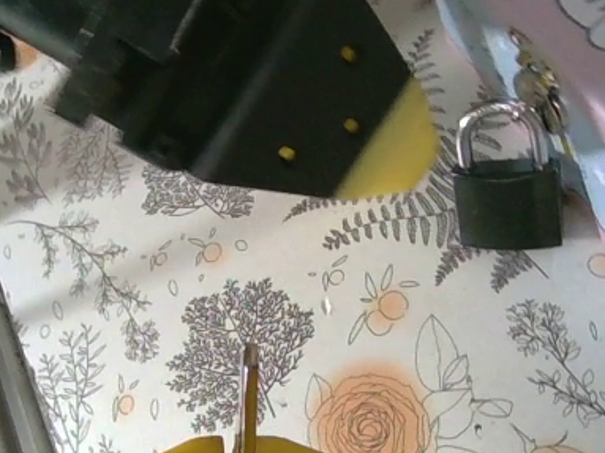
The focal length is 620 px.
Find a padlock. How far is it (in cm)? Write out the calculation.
Position in the image: (507, 201)
Edge pixels: (507, 101), (507, 248)
Size in pixels = 248 - 101 = 147 px
Actual size: about 4.7 cm
Distance = focal length * actual size / size in pixels = 620 * 4.7 / 147 = 19.8 cm
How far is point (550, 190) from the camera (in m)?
0.19
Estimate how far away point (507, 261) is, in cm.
20.8
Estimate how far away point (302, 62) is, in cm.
14.2
